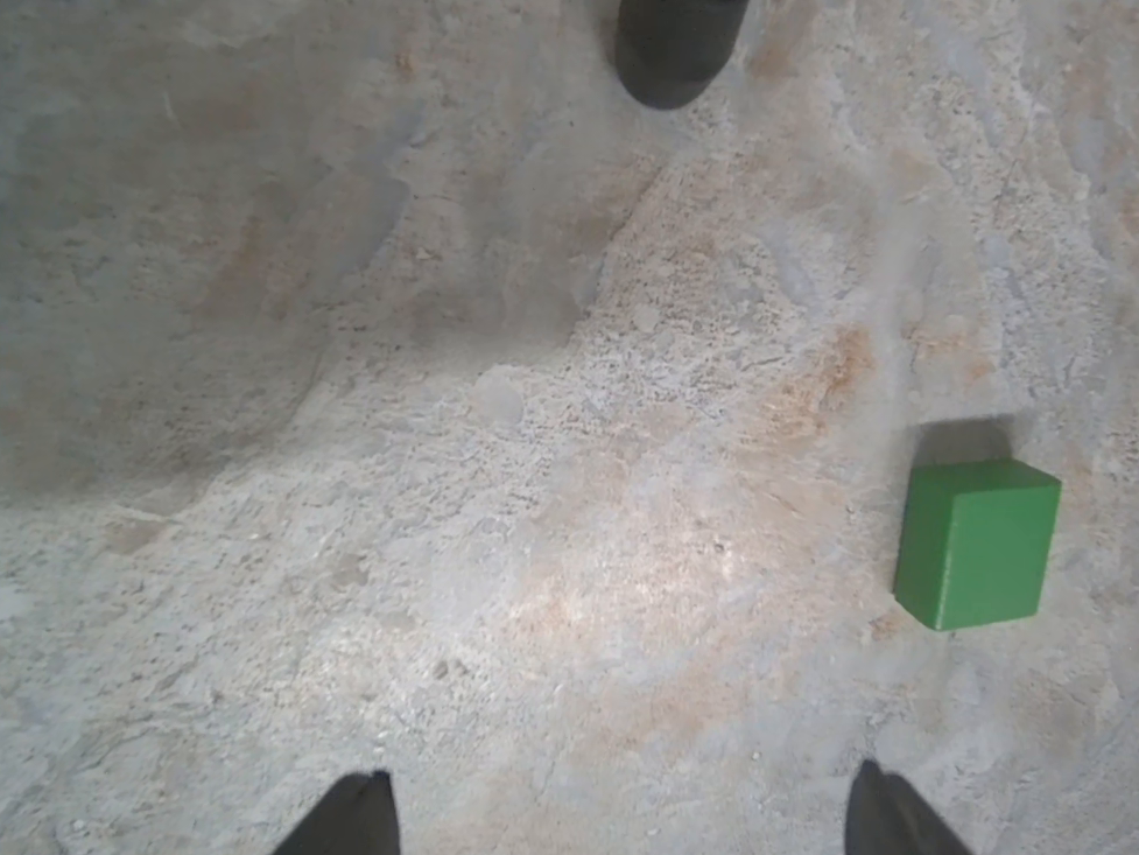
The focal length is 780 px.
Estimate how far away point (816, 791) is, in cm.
18.5
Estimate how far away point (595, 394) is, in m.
0.142
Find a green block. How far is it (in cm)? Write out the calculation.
Pixel: (986, 506)
Edges: (901, 533), (1047, 556)
Apparent size = sqrt((1047 - 901)^2 + (556 - 533)^2) = 148 px
Physical size ≈ 3.1 cm
Distance = focal length * physical size / apparent size = 780 * 3.1 / 148 = 16.3 cm
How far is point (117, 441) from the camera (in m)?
0.119
